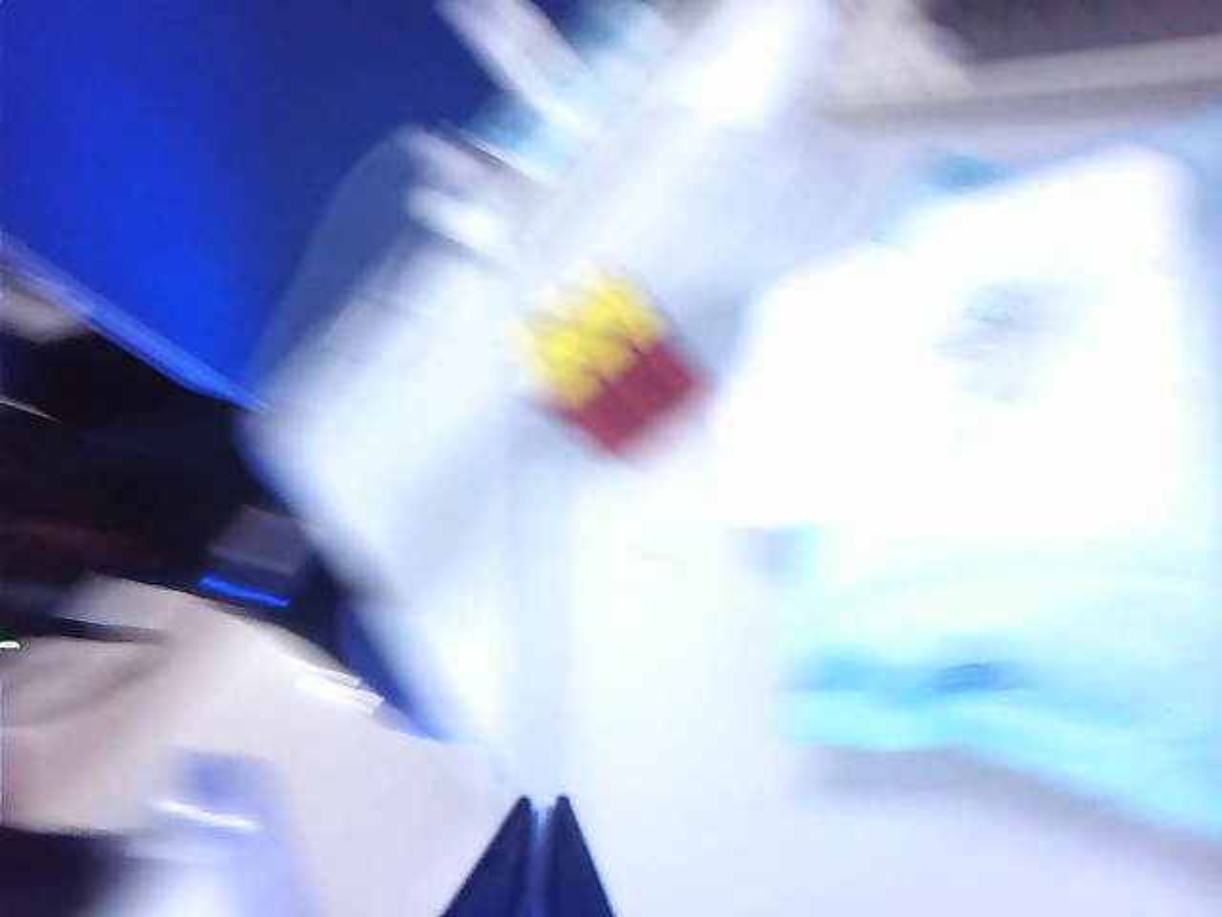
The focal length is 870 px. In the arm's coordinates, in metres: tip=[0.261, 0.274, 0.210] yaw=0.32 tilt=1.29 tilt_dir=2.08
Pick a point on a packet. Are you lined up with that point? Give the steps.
Packet: at (993, 669)
Spot straight below the gripper: below the image
Offset right in the image ≈ 0.026 m
Offset up in the image ≈ 0.068 m
Image right, in the arm's axes = (cos(yaw), sin(yaw)) = (cos(0.32), sin(0.32)) = (0.949, 0.315)
Image up, in the arm's axes = (-sin(yaw), cos(yaw)) = (-0.315, 0.949)
Move = offset right × image right + offset up × image up = 0.026 × (0.949, 0.315) + 0.068 × (-0.315, 0.949) = (0.003, 0.073) m
New position = tip + move = (0.261, 0.274) + (0.003, 0.073) = (0.264, 0.347) m
Distance to move = √(0.003² + 0.073²) = 0.073 m
Lined up (within 0.02 m)? 0.073 ≥ 0.02, so no
